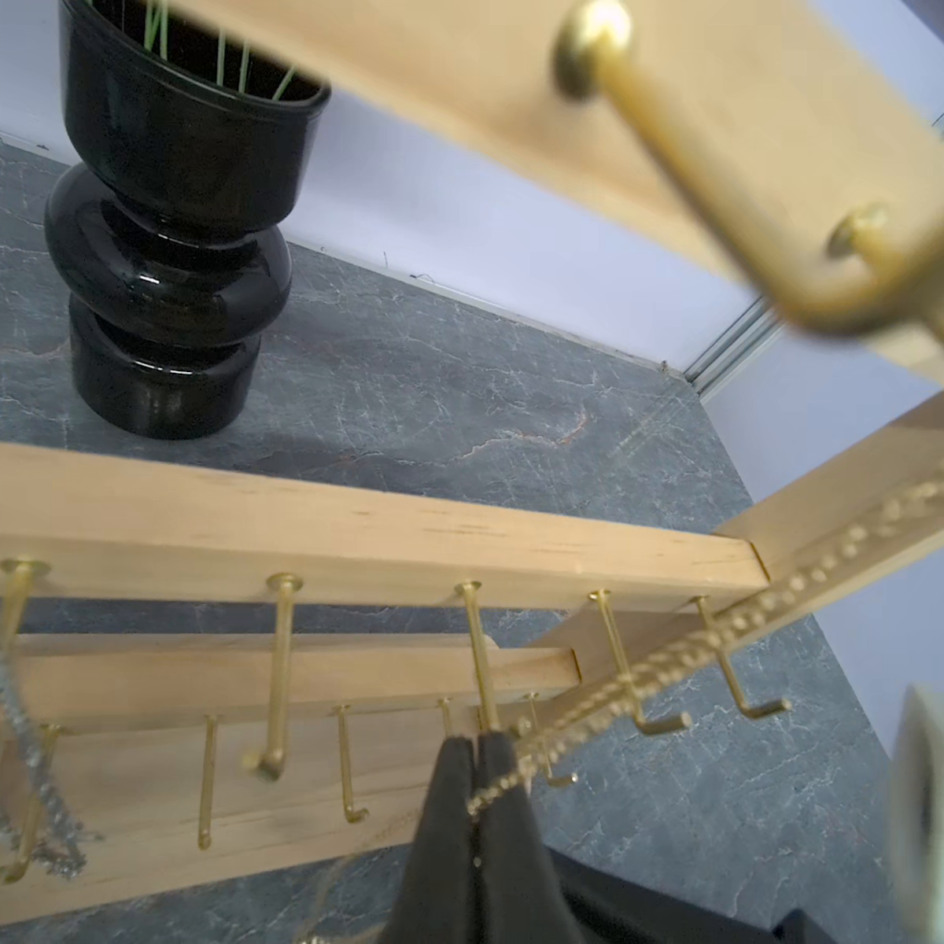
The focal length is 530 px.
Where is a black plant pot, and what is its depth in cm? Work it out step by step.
Location: (168, 208)
Edge pixels: (46, 211), (277, 228)
Size in pixels = sqrt((277 - 46)^2 + (228 - 211)^2) = 232 px
Real size ≈ 9.4 cm
Depth = focal length * real size / size in pixels = 530 * 9.4 / 232 = 21.5 cm
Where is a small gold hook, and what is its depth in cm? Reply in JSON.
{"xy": [6, 873], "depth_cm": 17.3}
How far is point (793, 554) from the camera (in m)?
0.152
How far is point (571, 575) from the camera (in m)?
0.123
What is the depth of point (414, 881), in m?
0.064
